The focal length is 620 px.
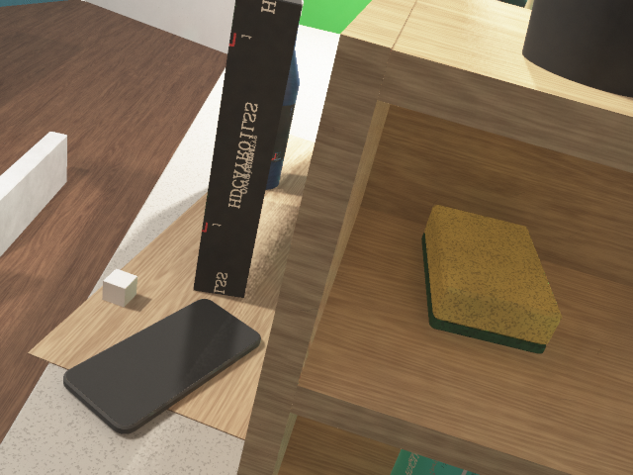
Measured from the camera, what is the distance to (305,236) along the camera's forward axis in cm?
24.2

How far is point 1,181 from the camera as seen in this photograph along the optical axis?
203.1 cm

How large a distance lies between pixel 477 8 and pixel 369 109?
148mm

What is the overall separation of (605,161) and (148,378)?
37.8cm

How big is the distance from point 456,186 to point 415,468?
0.183 m

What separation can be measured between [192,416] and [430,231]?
228 millimetres

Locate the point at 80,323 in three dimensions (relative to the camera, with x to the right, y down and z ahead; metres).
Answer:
(-0.199, 0.072, 0.526)

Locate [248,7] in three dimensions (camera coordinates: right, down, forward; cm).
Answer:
(-5.0, -17.0, 46.2)

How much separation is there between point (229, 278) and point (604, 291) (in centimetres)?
32.4

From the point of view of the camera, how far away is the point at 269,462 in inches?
12.09

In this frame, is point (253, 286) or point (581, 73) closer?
point (581, 73)

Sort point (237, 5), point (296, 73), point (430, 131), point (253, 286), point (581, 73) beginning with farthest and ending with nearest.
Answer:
point (296, 73) > point (253, 286) > point (237, 5) > point (430, 131) > point (581, 73)

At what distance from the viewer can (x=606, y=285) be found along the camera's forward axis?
42.4cm

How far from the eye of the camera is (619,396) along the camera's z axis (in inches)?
12.77

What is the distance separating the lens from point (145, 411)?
17.82 inches

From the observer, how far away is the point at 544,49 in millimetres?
227

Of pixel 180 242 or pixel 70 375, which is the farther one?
pixel 180 242

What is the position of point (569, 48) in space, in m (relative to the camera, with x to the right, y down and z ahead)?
(0.089, -0.066, 0.219)

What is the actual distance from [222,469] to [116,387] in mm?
102

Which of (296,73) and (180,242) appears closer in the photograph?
(180,242)

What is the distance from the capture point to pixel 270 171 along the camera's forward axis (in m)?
0.791

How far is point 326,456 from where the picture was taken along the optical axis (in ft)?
1.451

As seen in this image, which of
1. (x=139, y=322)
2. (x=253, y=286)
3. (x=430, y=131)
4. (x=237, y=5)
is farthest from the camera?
(x=253, y=286)
